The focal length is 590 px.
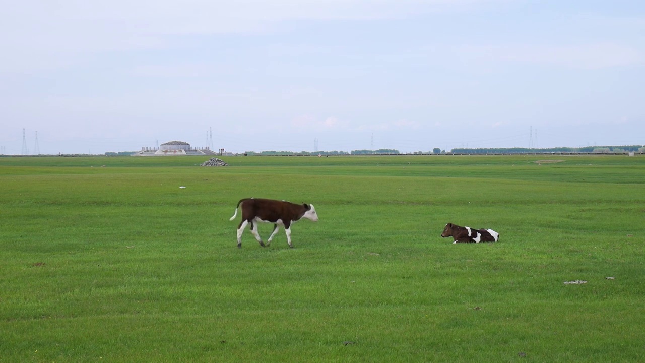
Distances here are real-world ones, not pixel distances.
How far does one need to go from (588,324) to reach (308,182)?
38.8 meters

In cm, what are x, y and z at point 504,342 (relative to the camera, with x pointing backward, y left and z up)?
(-916, -282, -249)

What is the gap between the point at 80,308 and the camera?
37.2 ft

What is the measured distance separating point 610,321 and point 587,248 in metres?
9.23

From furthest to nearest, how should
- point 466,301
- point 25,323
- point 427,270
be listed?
1. point 427,270
2. point 466,301
3. point 25,323

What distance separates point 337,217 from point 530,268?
1447cm

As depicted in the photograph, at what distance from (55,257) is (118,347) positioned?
32.1 ft

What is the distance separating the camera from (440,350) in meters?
8.81

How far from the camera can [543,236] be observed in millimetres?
22125

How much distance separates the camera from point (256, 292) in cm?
1284

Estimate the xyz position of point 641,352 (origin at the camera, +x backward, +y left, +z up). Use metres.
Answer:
(-8.59, -4.63, -2.48)

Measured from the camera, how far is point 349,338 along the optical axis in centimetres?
938

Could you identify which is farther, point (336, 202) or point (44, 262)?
point (336, 202)

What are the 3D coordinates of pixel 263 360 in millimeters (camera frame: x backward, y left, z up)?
(-8344, 835, -2527)

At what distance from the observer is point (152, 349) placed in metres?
8.73

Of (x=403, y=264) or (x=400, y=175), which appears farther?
(x=400, y=175)

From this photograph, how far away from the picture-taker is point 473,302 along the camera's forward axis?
39.0 feet

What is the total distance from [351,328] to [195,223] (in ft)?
58.1

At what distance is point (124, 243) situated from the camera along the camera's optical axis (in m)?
20.4

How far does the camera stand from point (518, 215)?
29906mm

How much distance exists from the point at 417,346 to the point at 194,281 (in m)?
6.82

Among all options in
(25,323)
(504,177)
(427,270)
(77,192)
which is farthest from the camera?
(504,177)

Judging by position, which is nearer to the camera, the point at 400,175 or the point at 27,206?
the point at 27,206
